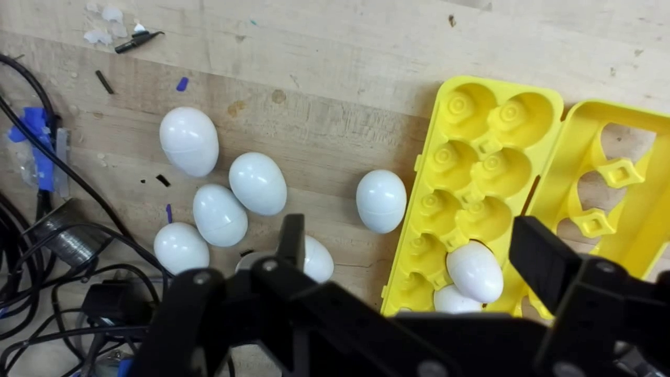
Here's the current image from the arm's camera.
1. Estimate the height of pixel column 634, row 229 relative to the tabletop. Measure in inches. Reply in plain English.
It's 1.3 inches up.
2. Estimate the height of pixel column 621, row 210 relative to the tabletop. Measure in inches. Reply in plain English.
Its height is 1.1 inches.
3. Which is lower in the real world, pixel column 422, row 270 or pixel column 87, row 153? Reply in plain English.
It's pixel column 87, row 153.
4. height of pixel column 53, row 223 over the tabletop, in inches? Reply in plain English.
It's 1.5 inches up.
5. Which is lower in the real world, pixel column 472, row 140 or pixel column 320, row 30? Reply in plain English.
It's pixel column 320, row 30.
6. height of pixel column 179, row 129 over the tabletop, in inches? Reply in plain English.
It's 1.5 inches up.
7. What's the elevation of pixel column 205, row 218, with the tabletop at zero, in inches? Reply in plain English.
It's 1.6 inches up.
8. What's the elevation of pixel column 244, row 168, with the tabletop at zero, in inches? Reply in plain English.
Its height is 1.4 inches.
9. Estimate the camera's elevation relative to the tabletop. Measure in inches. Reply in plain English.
The camera is at 13.2 inches.
